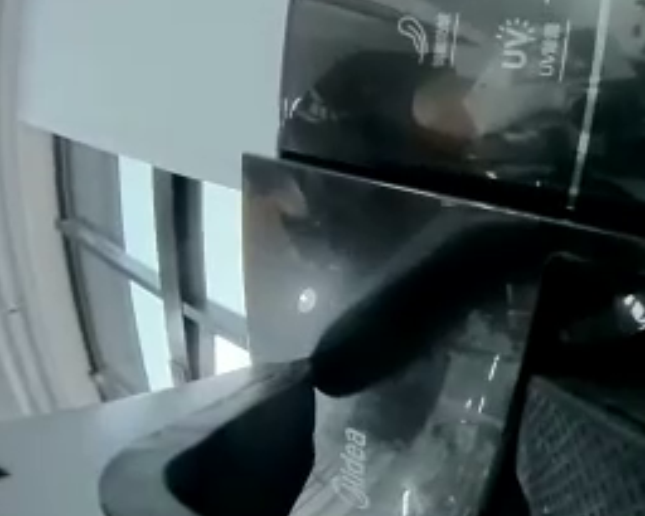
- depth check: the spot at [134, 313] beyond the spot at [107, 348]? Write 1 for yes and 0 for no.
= 0
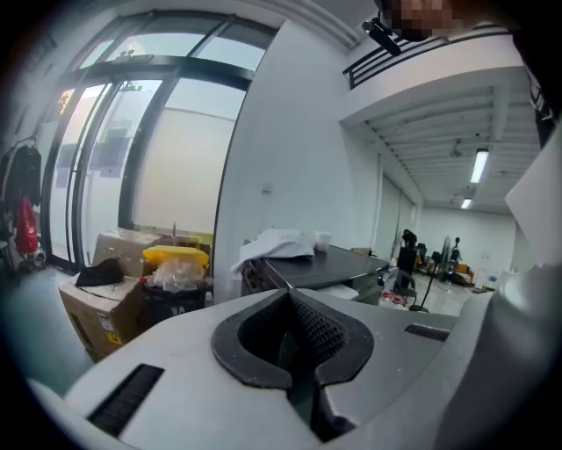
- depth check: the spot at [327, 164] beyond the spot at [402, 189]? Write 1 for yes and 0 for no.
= 0
